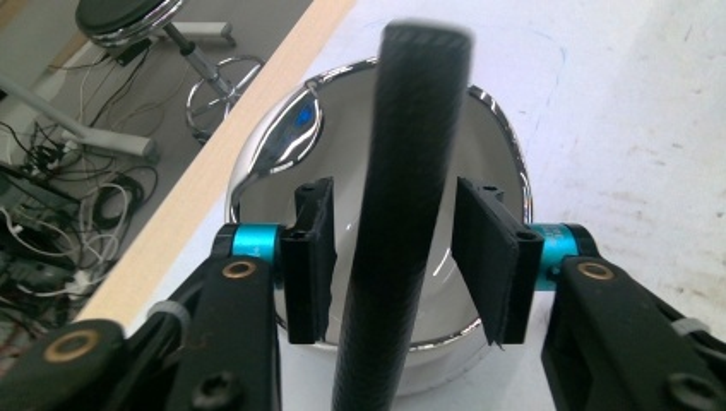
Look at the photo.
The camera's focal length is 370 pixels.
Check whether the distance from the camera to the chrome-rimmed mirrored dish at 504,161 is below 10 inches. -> Yep.
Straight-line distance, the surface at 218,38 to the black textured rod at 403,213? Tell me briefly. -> Around 66.7 inches.
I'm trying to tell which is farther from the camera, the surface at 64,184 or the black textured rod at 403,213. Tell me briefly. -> The surface at 64,184 is more distant.
